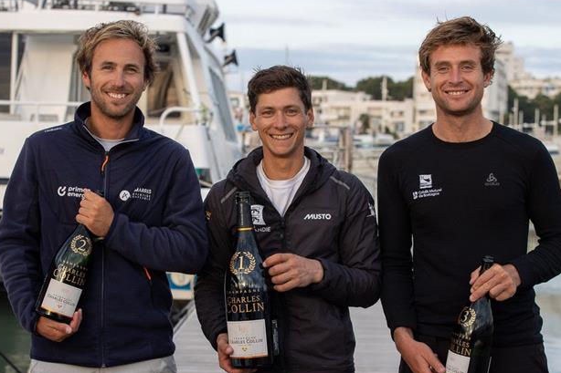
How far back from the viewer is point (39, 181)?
332cm

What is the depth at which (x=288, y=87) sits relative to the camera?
3.39 metres

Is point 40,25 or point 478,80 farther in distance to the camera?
point 40,25

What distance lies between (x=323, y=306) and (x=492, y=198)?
709mm

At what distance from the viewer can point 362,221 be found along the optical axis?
3430mm

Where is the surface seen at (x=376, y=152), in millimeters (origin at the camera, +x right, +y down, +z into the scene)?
(4165, -1460, 40644)

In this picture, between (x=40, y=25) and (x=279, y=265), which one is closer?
(x=279, y=265)

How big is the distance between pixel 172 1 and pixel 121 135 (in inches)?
497

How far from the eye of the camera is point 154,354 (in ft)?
10.8

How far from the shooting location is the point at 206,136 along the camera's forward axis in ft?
43.9

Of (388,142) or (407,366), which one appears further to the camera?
(388,142)

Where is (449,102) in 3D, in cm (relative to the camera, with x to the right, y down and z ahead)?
(59, -29, 330)

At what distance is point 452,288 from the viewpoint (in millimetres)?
3315

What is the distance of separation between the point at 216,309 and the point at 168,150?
613mm

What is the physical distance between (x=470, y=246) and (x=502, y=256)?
4.7 inches

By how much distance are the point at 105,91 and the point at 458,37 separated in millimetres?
1252

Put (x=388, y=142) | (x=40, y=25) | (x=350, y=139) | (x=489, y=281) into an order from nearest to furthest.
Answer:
(x=489, y=281) → (x=40, y=25) → (x=350, y=139) → (x=388, y=142)

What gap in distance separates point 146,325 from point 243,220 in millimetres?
501

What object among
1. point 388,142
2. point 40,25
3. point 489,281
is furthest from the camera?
point 388,142

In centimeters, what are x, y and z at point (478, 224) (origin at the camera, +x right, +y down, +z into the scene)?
(69, 13, 328)

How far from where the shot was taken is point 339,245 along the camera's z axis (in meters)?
3.46

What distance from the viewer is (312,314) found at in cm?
336

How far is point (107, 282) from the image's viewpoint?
10.7ft
